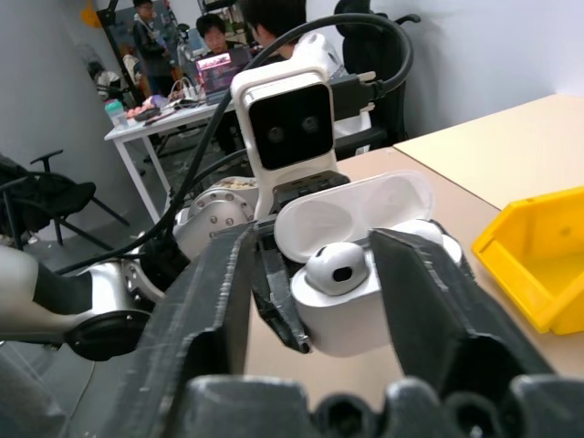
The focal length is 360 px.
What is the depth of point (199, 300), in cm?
6.2
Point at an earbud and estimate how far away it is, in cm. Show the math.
Location: (338, 268)
Opposite edges: (306, 276), (365, 262)
Apparent size = √((365 − 306)² + (276 − 262)²) = 61 px
Physical size ≈ 1.9 cm
Distance from the camera = focal length × physical size / apparent size = 360 × 1.9 / 61 = 11.2 cm
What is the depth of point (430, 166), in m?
0.64
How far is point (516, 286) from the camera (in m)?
0.31
